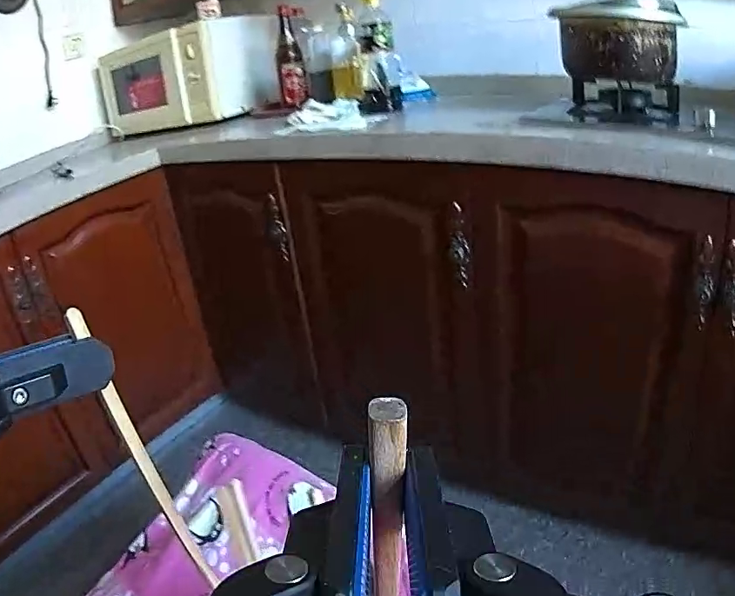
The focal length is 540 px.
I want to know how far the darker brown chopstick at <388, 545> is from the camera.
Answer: 117mm
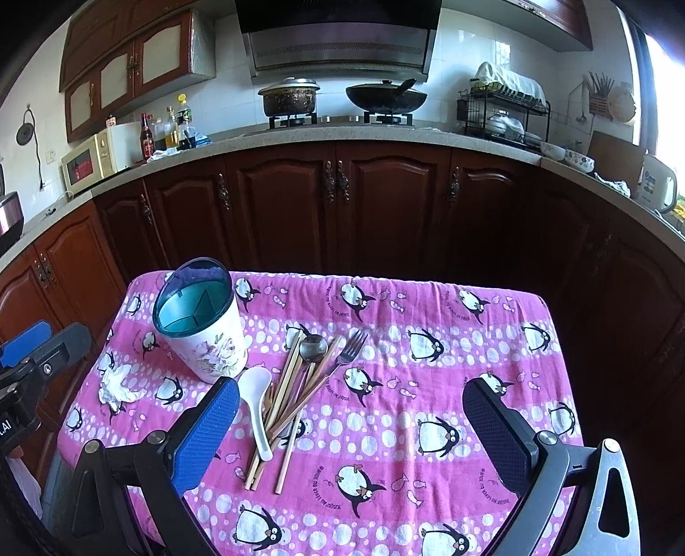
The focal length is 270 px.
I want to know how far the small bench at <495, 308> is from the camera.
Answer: 386mm
